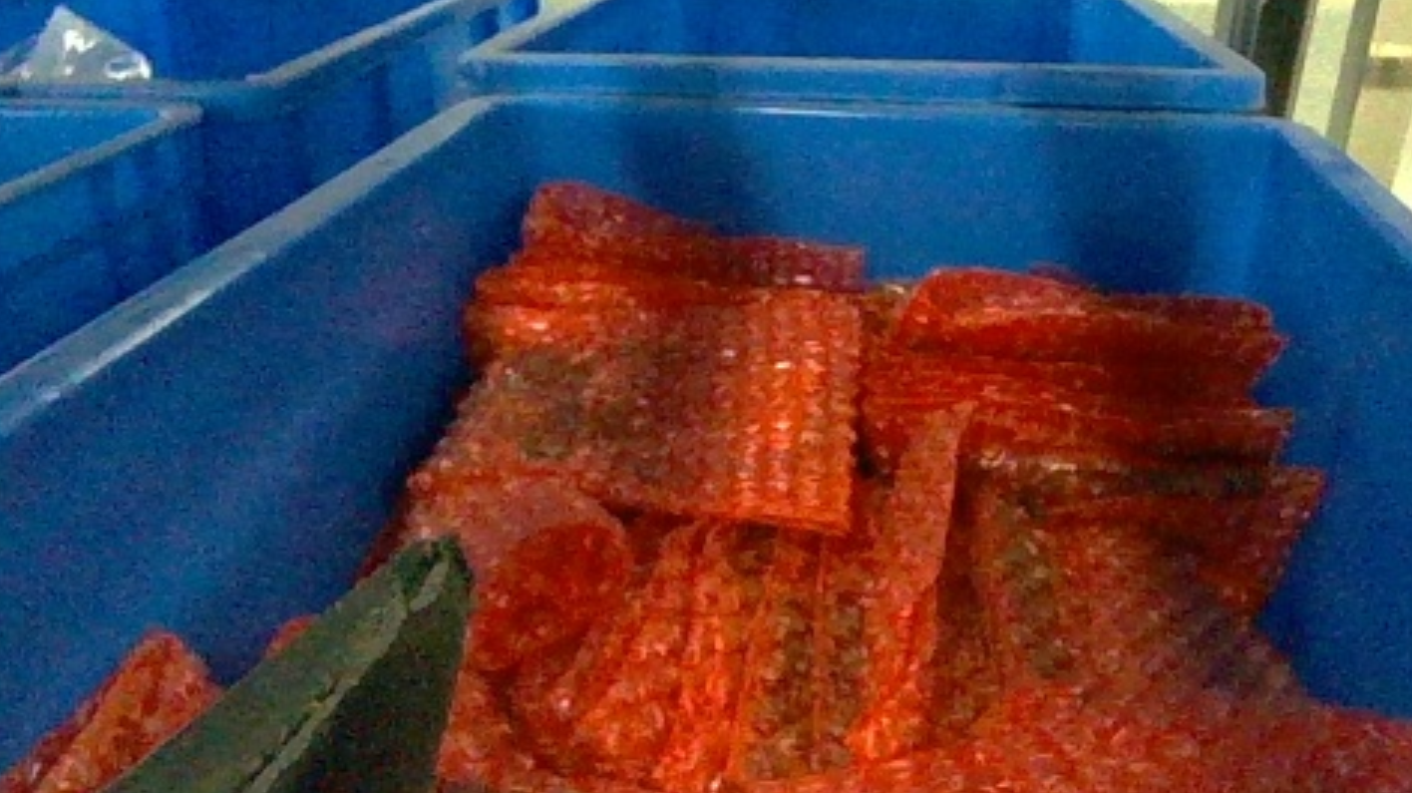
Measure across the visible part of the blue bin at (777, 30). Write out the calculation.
Physical size ~ 34.7 cm
Edges: (525, 25), (1207, 41)
Apparent size = sqrt((1207 - 525)**2 + (41 - 25)**2) = 682 px
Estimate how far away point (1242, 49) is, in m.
0.768
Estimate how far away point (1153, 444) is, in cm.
40.5
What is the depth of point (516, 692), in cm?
28.4
